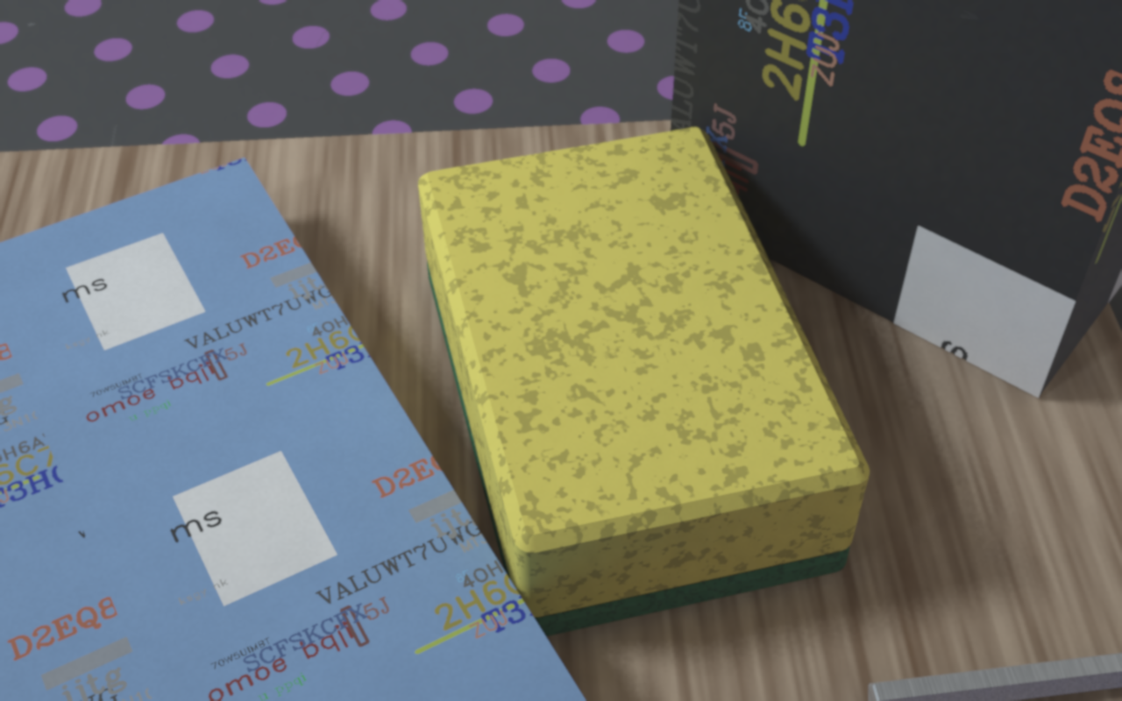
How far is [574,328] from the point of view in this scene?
253 mm

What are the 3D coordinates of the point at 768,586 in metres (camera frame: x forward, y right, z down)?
(0.251, 0.036, 0.041)

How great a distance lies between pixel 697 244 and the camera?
26.7cm

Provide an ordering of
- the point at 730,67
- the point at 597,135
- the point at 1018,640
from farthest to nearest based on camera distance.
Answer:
the point at 597,135 → the point at 730,67 → the point at 1018,640

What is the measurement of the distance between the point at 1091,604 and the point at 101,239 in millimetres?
200

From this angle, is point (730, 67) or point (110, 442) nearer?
point (110, 442)

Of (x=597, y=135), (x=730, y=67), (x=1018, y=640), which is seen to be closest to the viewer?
(x=1018, y=640)

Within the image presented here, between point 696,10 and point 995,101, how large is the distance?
0.06m

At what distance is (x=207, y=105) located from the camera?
344mm

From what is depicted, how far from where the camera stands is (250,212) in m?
0.29

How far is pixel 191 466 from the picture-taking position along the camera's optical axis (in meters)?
0.25

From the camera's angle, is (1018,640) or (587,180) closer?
(1018,640)

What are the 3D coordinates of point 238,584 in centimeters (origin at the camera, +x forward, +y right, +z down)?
(23.5, -5.3, 3.8)

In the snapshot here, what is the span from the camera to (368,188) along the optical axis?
321 millimetres

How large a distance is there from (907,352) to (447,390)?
9.2cm

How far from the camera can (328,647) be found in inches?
8.94

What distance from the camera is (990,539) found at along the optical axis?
259 millimetres

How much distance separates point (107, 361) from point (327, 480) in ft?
0.17

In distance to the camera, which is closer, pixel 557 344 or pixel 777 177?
pixel 557 344

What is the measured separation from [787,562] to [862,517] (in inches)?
0.92

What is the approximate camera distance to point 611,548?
229 mm

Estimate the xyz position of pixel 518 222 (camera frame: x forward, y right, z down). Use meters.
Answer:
(0.271, -0.008, -0.024)

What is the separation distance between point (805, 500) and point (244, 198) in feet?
0.44
